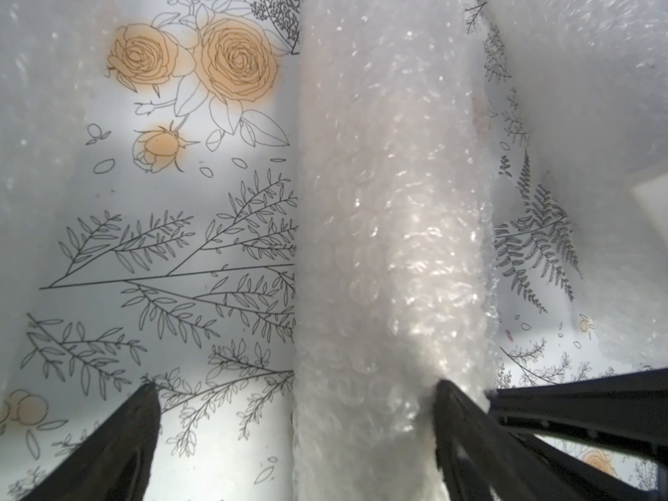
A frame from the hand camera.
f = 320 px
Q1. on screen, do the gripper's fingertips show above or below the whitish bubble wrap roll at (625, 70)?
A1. below

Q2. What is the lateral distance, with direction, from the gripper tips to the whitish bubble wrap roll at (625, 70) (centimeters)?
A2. right 17.1

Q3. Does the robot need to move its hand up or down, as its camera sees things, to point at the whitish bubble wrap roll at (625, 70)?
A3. up

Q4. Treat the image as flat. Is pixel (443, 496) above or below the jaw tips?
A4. below

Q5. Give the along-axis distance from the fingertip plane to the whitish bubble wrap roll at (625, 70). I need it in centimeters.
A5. 11.4

